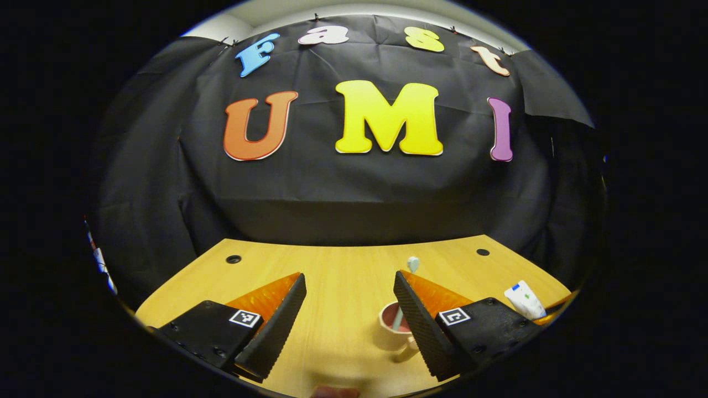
What's the range from the camera to pixel x=404, y=133? Tell me briefly.
Answer:
506 mm, roughly.
Work out how far pixel x=259, y=244 is from the camera's viewpoint. Tell me briefly.
Answer:
Its depth is about 517 mm.
How far is it from pixel x=277, y=84 over to the cup @ x=391, y=333? Tell me briefly.
Answer:
Around 811 mm.
How far into the scene is the cup @ x=391, y=333, counting from the camera? Tell me briefly.
Answer:
Depth: 158 mm.
